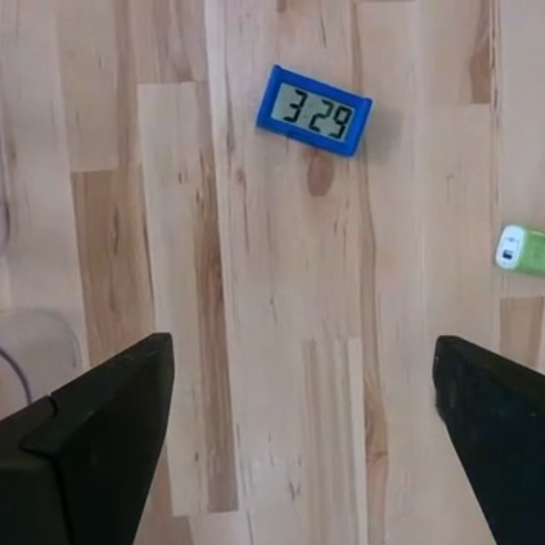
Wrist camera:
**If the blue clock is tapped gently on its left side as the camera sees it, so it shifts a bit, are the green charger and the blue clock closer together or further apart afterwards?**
closer together

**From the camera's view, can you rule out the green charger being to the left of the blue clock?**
yes

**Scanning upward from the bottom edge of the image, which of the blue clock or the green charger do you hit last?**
the blue clock

